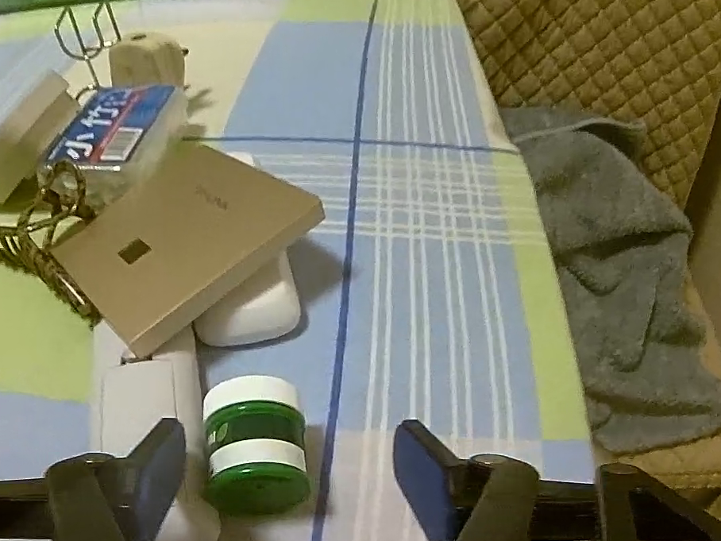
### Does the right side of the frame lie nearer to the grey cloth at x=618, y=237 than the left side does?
yes

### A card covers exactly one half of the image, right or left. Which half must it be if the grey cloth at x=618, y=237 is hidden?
right

